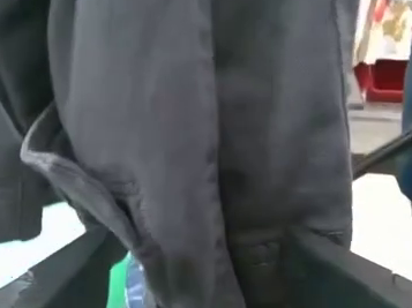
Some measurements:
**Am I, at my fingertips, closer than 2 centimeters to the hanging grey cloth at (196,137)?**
No

